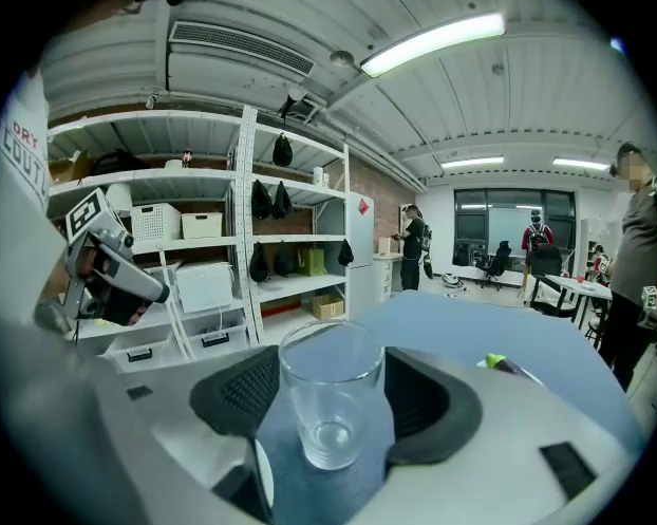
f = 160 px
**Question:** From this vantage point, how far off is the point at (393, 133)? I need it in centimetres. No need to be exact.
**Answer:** about 220cm

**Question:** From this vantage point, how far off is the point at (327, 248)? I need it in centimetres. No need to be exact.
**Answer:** about 181cm

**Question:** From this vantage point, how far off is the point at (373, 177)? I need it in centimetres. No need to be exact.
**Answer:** about 284cm

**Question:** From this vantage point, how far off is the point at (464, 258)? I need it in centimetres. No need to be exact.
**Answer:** about 355cm

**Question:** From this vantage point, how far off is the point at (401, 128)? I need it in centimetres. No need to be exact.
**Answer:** about 203cm

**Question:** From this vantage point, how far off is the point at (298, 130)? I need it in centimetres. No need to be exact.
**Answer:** about 176cm

